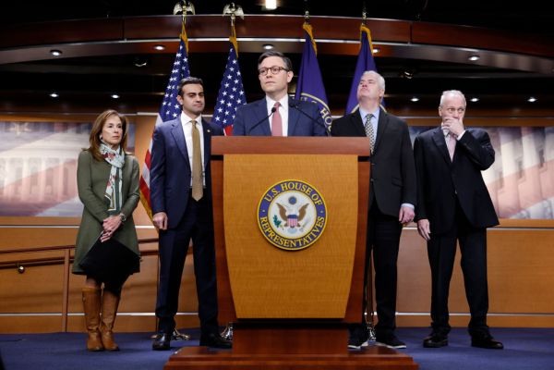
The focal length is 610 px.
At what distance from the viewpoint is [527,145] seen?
6.38 meters

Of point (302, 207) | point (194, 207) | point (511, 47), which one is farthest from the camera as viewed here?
point (511, 47)

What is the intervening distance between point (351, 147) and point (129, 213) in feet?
5.86

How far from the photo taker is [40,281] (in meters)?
6.06

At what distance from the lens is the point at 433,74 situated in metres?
6.44

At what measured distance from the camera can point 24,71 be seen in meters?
6.32

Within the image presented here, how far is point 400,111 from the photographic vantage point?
21.3 ft

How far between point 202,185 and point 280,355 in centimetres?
140

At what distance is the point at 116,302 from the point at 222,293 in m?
1.51

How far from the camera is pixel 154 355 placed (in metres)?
3.33

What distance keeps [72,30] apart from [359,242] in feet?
12.2

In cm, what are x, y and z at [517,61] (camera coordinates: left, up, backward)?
(-217, 111, -548)

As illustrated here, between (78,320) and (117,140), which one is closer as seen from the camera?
(117,140)

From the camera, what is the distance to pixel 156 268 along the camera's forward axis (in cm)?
600

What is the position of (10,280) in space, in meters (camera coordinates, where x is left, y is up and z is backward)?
(2.65, -0.95, -6.06)

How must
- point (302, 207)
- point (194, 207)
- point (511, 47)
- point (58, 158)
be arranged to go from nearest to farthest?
point (302, 207)
point (194, 207)
point (511, 47)
point (58, 158)

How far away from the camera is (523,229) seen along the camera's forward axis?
6.14 meters

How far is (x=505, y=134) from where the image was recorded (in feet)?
21.1

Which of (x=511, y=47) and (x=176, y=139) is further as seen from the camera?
(x=511, y=47)

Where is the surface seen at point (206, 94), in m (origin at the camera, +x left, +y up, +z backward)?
(0.73, 0.93, -6.28)

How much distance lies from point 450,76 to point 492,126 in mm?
696

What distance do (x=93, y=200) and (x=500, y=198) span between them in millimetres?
4320
